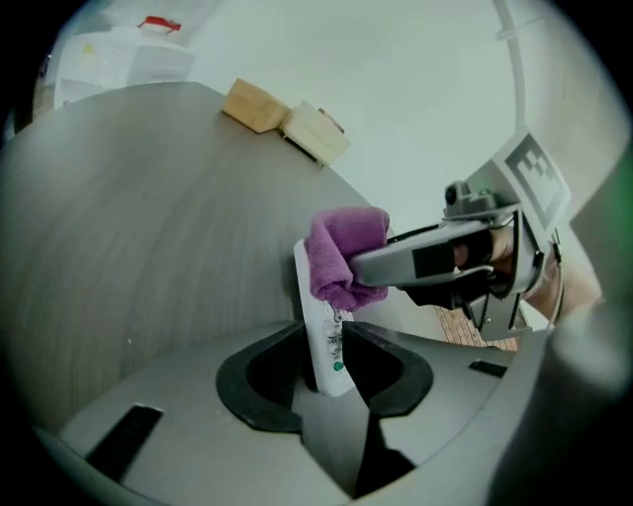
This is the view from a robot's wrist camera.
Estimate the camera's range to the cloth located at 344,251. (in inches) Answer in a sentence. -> Measured from the camera, the cloth located at 344,251 is 4.6 in away.
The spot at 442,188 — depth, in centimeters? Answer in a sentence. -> From the viewpoint of this photo, the spot at 442,188 is 81.9 cm away.
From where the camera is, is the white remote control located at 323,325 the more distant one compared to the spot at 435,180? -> no
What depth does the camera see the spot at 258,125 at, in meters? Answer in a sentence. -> Looking through the camera, the spot at 258,125 is about 0.262 m away.
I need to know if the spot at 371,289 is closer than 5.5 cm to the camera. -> no
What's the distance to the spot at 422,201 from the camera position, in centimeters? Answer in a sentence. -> The depth of the spot at 422,201 is 89.2 cm.
